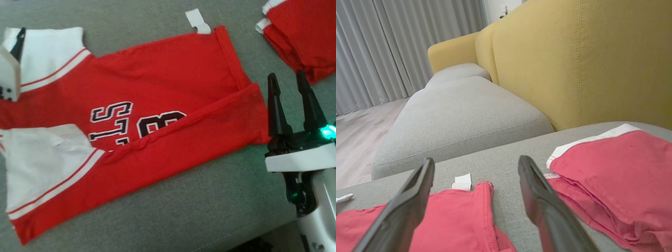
Camera-to-hem at [487, 221] range? (Unit: cm) No need to be exact. Return JSON.
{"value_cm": 19}

Estimate how far from the lens the surface at [493, 160] is. (Unit: cm) No need to be exact. Return JSON.
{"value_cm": 36}

does the yellow backrest at [583, 54] sit closer to the lens than the surface at [537, 194] does
Return JSON.
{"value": false}

Quick one: depth of the surface at [386, 88]? (Unit: cm) No need to be exact. Return JSON.
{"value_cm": 338}

Tell which is farther away: the surface at [577, 186] or the surface at [575, 238]. Return JSON.
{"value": "surface at [577, 186]"}

